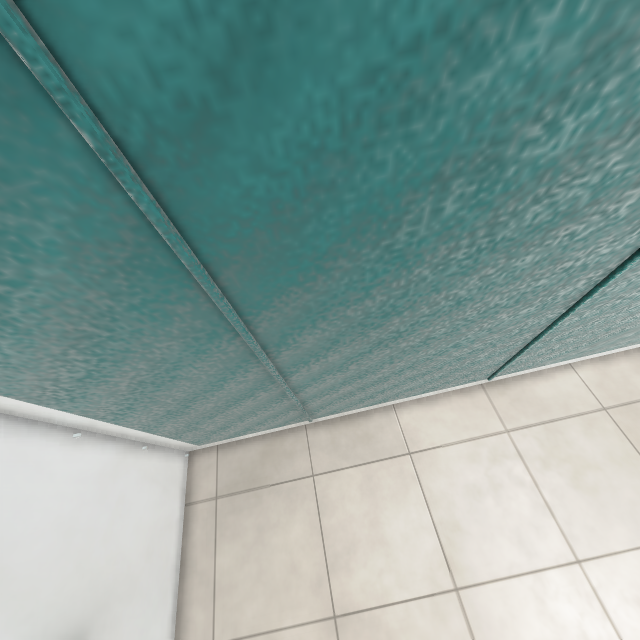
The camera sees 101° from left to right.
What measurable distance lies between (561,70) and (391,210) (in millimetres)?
106

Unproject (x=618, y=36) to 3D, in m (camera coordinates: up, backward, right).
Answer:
(0.141, -0.132, 0.149)

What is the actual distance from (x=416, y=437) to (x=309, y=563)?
0.445 metres

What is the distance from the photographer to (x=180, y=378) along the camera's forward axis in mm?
344

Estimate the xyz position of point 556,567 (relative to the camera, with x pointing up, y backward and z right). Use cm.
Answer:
(-59.2, -63.1, 56.6)

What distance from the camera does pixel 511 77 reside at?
0.451ft

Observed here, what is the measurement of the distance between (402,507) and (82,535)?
0.724 meters

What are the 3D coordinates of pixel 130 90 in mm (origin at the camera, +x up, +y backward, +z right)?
(100, -115, -82)

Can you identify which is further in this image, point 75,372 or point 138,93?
point 75,372

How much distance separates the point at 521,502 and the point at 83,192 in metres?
1.032

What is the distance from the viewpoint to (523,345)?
0.496m

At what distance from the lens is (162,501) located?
0.716 meters

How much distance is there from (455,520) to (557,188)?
0.825m

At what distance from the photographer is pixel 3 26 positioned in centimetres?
9.1

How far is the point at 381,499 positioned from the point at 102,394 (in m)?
0.735

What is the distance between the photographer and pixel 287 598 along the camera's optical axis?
663 mm

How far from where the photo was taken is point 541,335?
45.5cm

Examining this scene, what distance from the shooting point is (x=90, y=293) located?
0.661 ft

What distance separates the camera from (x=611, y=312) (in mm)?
442

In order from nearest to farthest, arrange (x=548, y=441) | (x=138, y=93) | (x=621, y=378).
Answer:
(x=138, y=93) → (x=548, y=441) → (x=621, y=378)

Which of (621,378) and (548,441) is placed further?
(621,378)

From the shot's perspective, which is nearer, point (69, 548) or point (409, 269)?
point (409, 269)

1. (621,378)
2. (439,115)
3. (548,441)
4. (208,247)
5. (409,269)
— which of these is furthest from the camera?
(621,378)
